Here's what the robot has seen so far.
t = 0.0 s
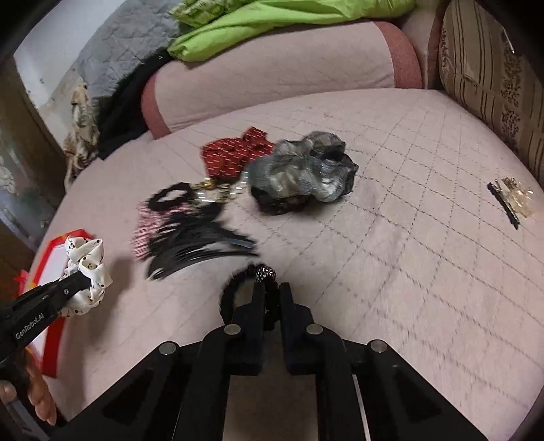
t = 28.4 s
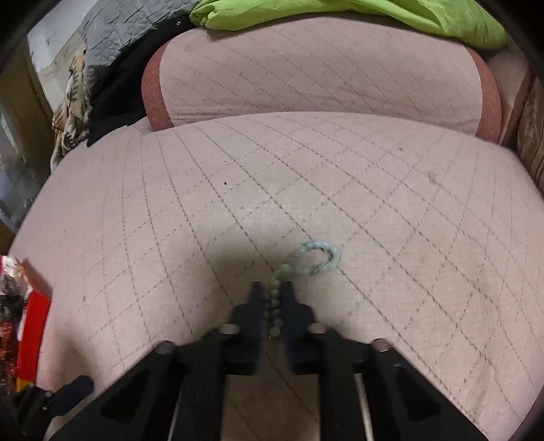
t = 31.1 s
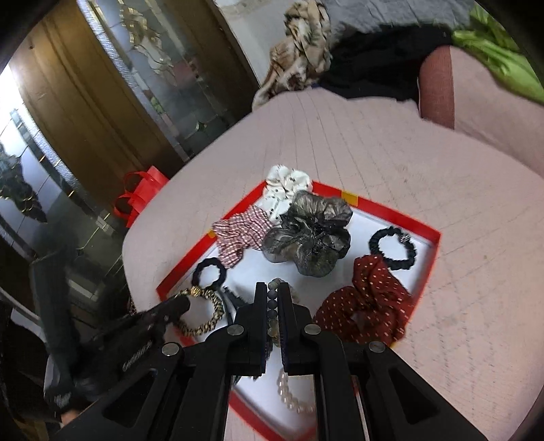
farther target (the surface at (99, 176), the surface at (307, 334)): the surface at (99, 176)
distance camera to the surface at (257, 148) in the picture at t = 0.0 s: 9 inches
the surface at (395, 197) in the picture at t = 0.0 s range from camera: 7 inches
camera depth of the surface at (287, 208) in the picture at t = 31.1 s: 10 inches
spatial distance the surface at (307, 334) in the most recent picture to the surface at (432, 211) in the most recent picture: 10 inches
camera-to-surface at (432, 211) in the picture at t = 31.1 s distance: 8 inches
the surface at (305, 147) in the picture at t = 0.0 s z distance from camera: 7 inches
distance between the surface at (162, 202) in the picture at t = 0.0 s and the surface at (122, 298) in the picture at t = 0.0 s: 5 inches
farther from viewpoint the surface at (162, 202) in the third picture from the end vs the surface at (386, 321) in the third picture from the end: the surface at (162, 202) in the third picture from the end
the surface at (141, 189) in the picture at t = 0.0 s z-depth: 12 inches
